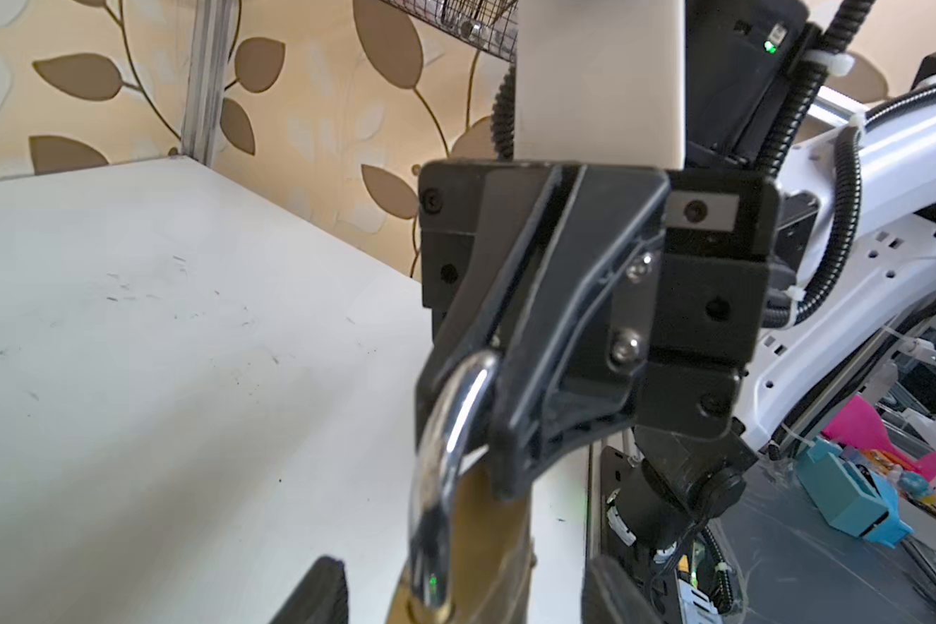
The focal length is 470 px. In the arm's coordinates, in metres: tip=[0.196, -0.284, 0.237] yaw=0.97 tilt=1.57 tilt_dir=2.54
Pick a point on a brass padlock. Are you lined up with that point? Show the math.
Brass padlock: pixel (461, 600)
Where the gripper would land if lowered straight down: (462, 589)
Offset right in the image ≈ -0.006 m
Offset up in the image ≈ -0.014 m
Image right, in the arm's axes = (cos(yaw), sin(yaw)) = (cos(0.97), sin(0.97)) = (0.565, 0.825)
Image up, in the arm's axes = (-sin(yaw), cos(yaw)) = (-0.825, 0.565)
Move = offset right · image right + offset up · image up = -0.006 · (0.565, 0.825) + (-0.014) · (-0.825, 0.565) = (0.008, -0.013) m
Goal = tip + move = (0.196, -0.284) + (0.008, -0.013) = (0.204, -0.297) m
Length of the move = √(0.008² + (-0.013)²) = 0.015 m
Lined up (within 0.02 m)? 0.015 < 0.02, so yes
